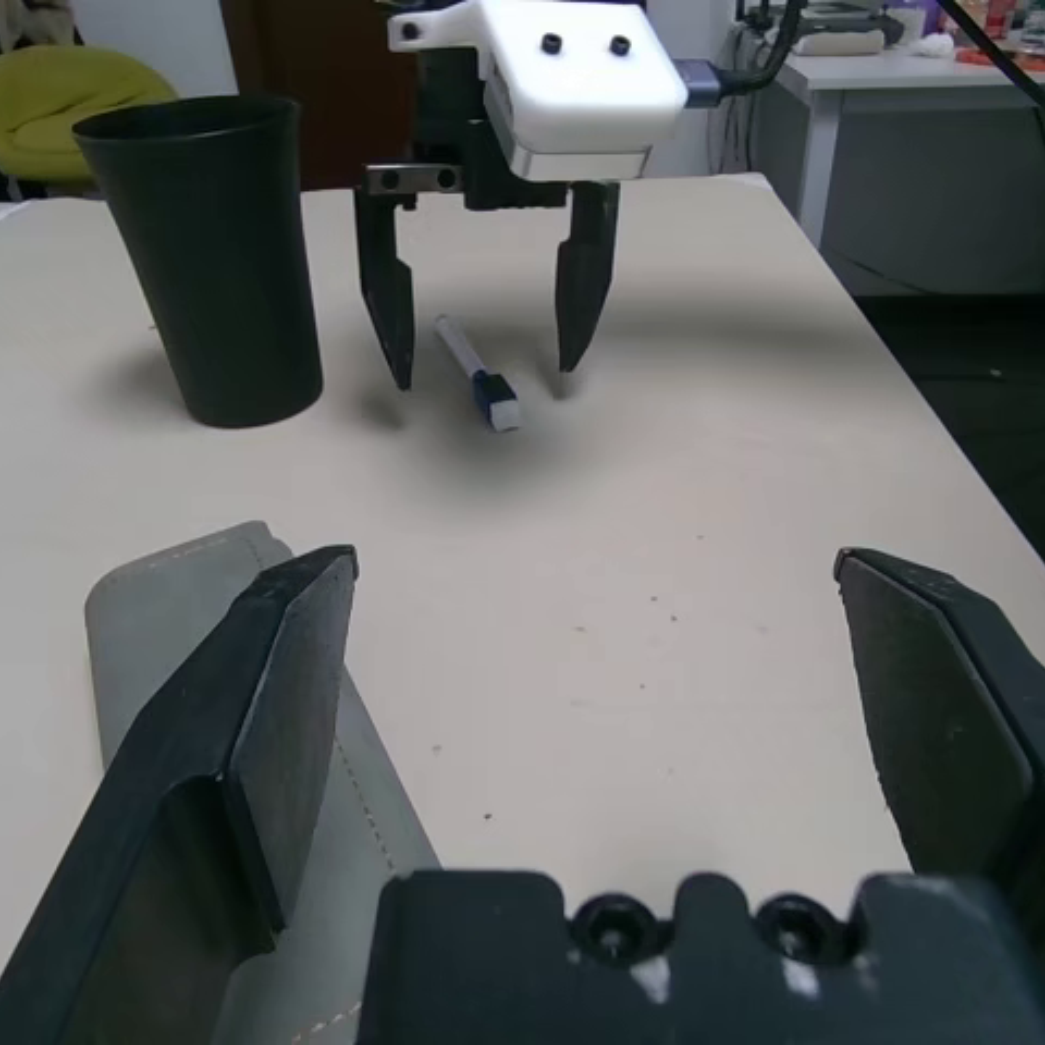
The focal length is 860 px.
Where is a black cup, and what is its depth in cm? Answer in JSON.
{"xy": [199, 173], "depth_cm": 32.3}
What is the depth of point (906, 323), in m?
2.13
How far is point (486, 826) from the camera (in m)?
0.20
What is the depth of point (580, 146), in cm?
24.5
